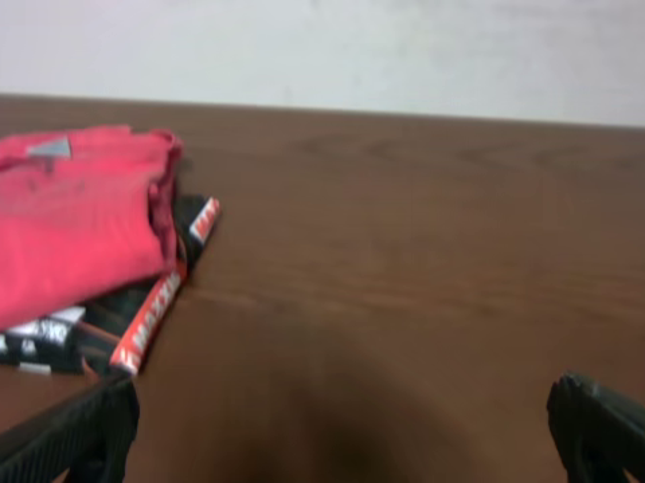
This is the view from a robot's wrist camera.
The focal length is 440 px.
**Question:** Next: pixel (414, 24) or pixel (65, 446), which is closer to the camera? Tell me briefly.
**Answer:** Between pixel (414, 24) and pixel (65, 446), the one closer to the camera is pixel (65, 446).

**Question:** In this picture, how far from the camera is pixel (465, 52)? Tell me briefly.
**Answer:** Pixel (465, 52) appears at a camera distance of 54.0 centimeters.

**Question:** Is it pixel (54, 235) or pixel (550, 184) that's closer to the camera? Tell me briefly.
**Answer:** Out of pixel (54, 235) and pixel (550, 184), closest to the camera is pixel (54, 235).

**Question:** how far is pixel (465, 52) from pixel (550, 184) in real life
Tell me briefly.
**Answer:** Measured point to point, pixel (550, 184) and pixel (465, 52) are 19.9 centimeters apart.

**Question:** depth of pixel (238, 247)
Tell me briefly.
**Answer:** From the lens, pixel (238, 247) is about 39.3 centimeters away.

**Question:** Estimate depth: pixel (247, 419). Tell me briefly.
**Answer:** From the lens, pixel (247, 419) is about 27.4 centimeters away.

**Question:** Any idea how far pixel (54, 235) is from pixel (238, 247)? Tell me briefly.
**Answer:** Straight-line distance, pixel (54, 235) to pixel (238, 247): 14.4 centimeters.

